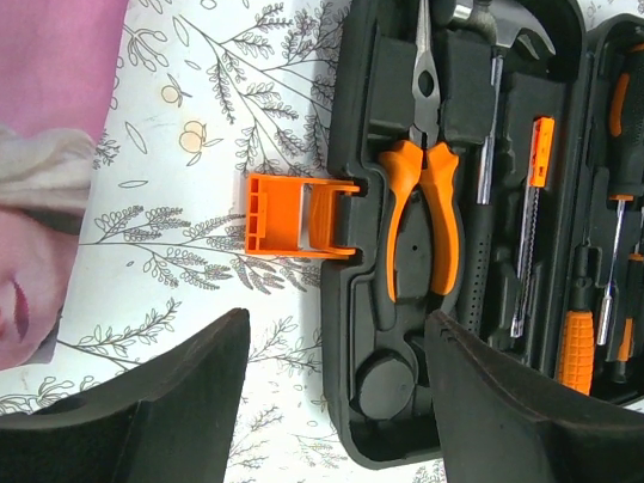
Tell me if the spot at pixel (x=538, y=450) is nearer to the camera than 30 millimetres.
no
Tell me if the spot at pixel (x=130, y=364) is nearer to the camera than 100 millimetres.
no
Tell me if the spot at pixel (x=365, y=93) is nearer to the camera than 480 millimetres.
yes
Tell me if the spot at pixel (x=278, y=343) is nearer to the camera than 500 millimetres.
yes
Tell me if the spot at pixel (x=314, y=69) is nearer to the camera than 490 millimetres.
yes
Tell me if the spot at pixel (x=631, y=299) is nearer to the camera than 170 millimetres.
no
